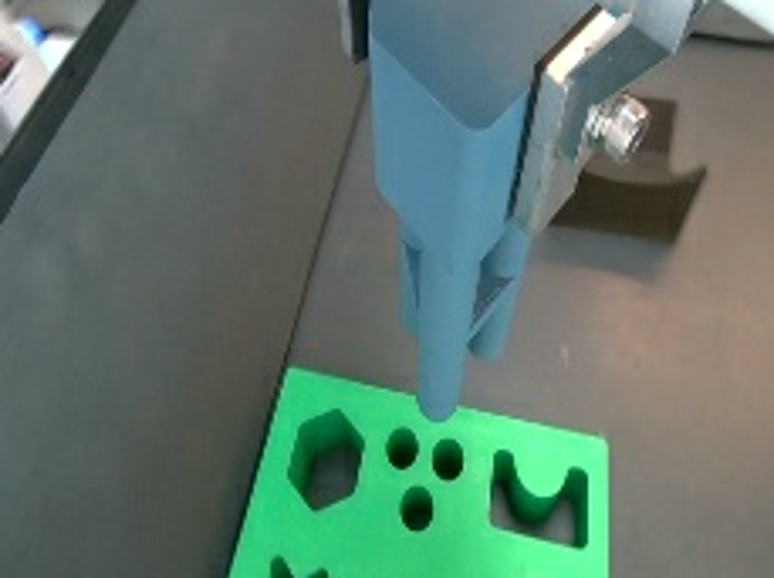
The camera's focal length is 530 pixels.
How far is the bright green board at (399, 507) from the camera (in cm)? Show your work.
True span ≈ 23.4 cm
Edges: (248, 507), (606, 507)
Span in the image = 606 − 248 = 358 px
Depth = focal length × true span ÷ span in the image = 530 × 23.4 ÷ 358 = 34.6 cm
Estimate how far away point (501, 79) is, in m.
0.13
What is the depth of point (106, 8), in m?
0.44
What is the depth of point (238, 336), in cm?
42.0
